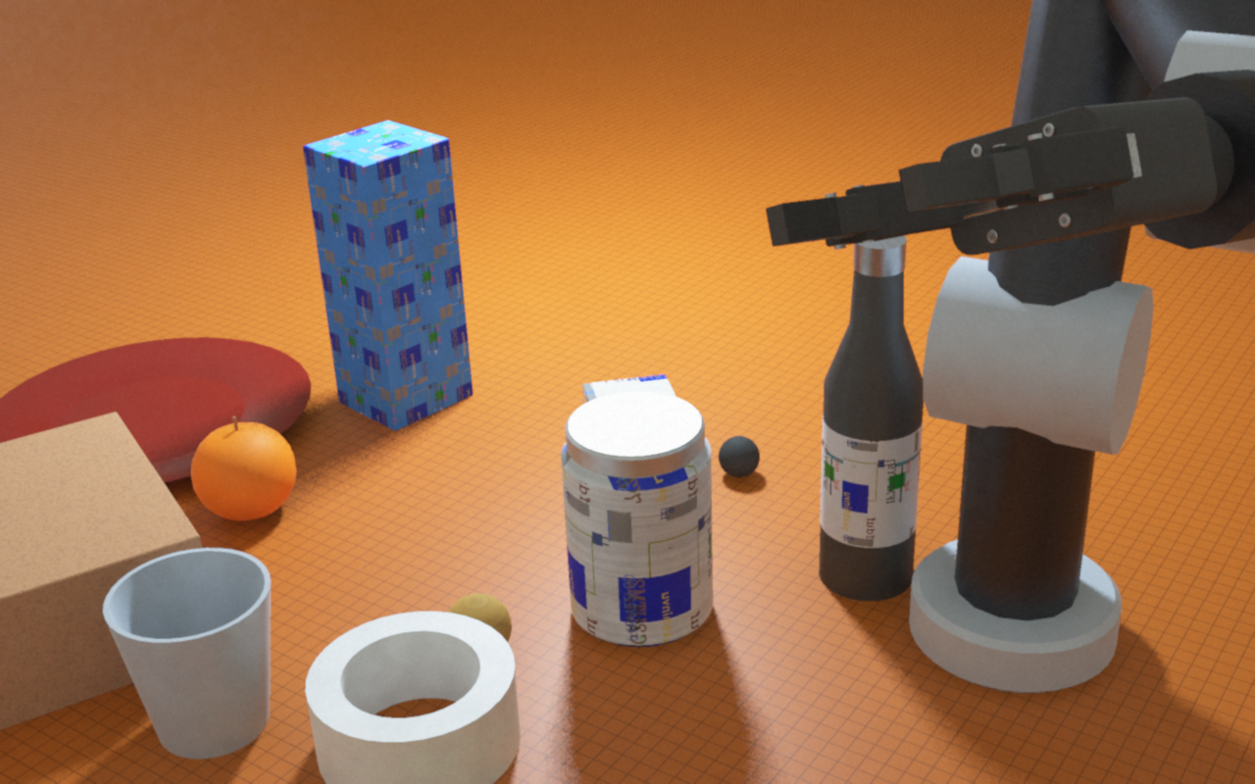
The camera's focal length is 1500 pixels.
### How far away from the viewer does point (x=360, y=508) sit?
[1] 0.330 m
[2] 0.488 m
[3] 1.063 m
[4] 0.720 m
3

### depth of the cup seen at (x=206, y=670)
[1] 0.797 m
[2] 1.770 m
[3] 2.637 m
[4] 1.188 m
1

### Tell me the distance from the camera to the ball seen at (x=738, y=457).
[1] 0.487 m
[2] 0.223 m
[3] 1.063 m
3

